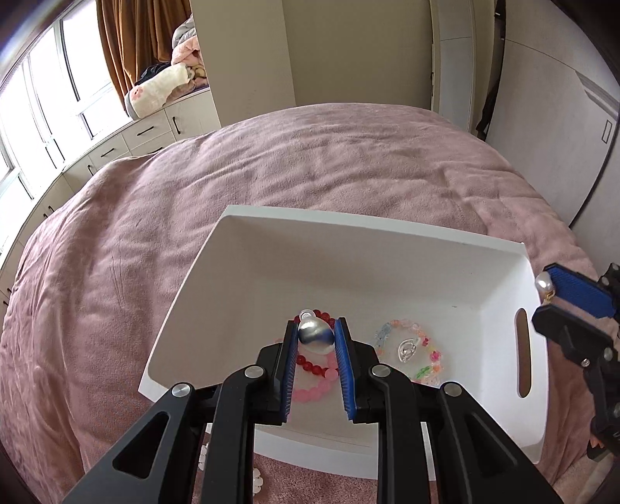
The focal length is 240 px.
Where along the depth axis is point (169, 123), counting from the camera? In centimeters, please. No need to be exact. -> 107 cm
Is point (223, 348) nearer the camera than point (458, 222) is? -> yes
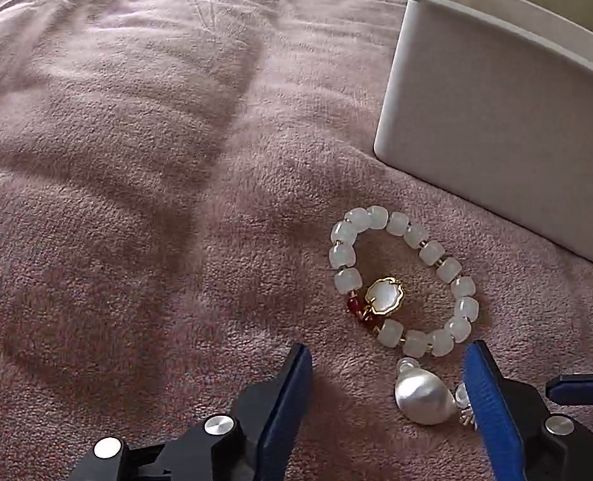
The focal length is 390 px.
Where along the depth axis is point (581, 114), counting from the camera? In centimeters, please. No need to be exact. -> 13 cm
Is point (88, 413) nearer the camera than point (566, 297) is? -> yes
